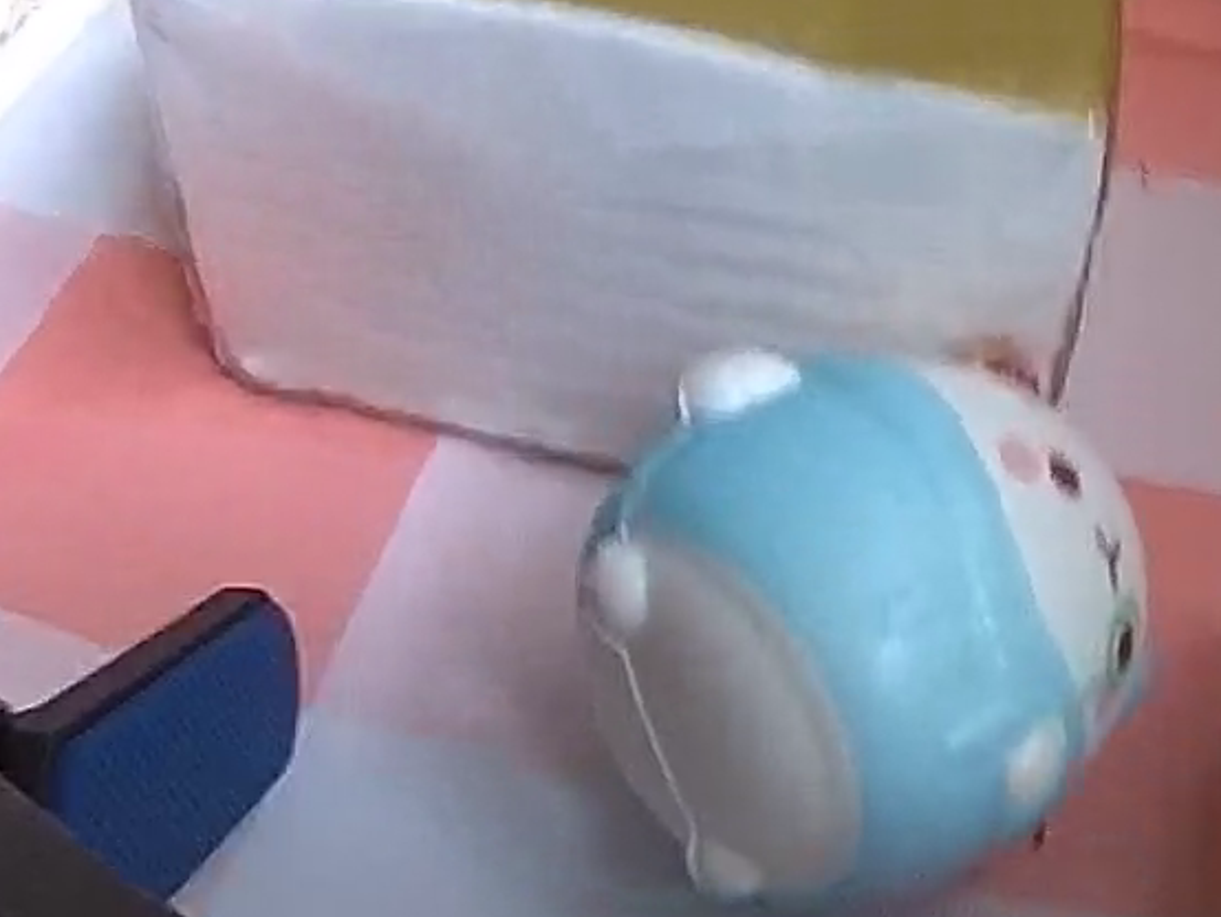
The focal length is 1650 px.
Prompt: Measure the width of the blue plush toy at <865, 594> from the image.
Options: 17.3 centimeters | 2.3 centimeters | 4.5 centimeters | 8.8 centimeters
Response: 4.5 centimeters

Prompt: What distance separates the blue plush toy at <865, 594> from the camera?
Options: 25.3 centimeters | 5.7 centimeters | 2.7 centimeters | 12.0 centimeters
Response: 12.0 centimeters

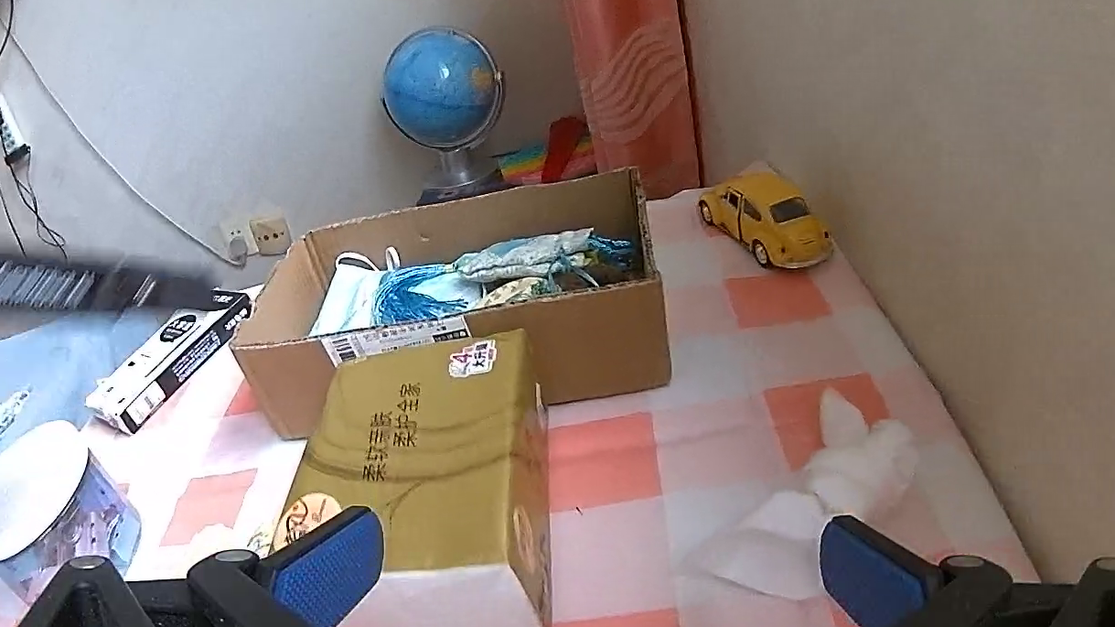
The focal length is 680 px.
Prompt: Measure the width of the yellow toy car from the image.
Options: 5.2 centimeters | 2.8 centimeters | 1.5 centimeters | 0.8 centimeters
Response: 5.2 centimeters

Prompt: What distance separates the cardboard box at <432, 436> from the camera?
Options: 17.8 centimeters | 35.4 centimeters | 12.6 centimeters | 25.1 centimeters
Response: 25.1 centimeters

